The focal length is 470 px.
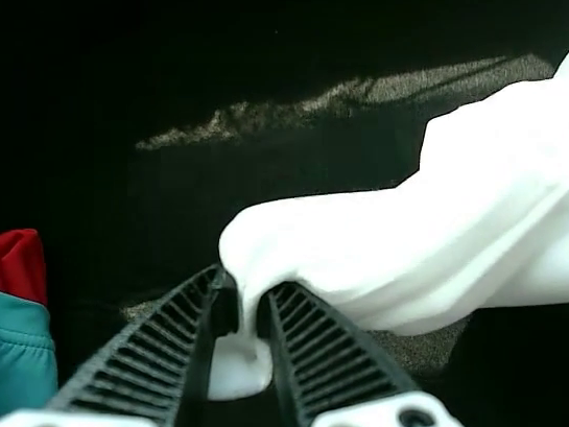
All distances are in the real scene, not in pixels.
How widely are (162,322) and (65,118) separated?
30.0cm

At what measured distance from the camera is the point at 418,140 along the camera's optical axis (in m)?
0.31

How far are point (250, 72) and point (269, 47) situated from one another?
0.02 m

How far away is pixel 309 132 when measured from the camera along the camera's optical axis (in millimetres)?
325

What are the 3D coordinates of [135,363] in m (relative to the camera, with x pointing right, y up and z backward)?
(-0.029, -0.029, -0.092)

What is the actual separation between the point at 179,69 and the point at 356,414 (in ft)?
1.06

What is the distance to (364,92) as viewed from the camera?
0.33m

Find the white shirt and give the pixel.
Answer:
(451, 234)

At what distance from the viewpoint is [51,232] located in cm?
34.2

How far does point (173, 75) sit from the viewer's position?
353mm

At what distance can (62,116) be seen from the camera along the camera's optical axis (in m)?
0.36

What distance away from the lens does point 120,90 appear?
35.6 cm

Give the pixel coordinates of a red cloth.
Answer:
(2, 260)

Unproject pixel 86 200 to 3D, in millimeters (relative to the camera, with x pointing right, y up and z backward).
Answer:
(-143, 9, -343)

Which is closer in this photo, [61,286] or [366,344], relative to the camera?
[366,344]

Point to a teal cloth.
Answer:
(7, 339)

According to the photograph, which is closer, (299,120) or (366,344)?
(366,344)

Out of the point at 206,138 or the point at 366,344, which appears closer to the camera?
the point at 366,344

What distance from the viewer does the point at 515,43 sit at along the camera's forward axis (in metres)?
0.32

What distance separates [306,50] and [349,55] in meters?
0.03
